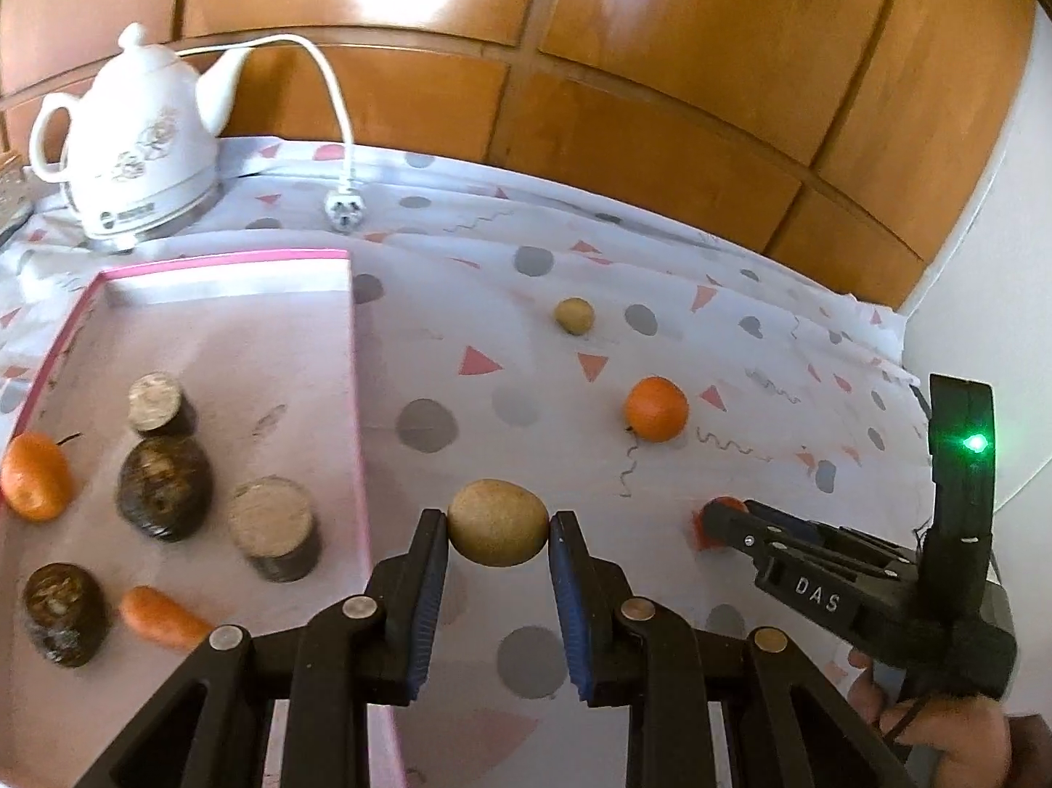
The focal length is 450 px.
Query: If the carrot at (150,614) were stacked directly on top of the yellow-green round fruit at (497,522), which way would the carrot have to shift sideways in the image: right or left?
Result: Right.
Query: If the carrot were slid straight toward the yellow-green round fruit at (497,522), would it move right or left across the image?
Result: Right.
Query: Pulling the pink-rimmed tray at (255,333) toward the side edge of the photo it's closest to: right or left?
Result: Left.
